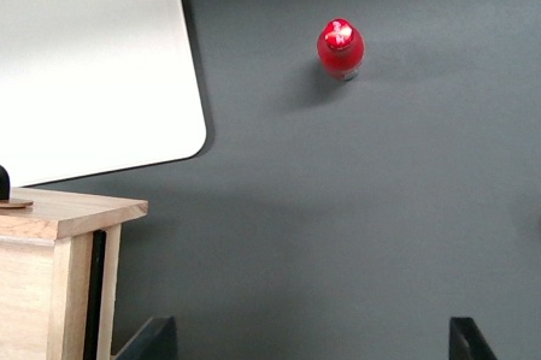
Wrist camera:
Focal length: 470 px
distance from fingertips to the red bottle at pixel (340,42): 33.8cm.
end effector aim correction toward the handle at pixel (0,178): Left 27.0cm, up 1.4cm.
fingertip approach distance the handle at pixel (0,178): 22.7cm.
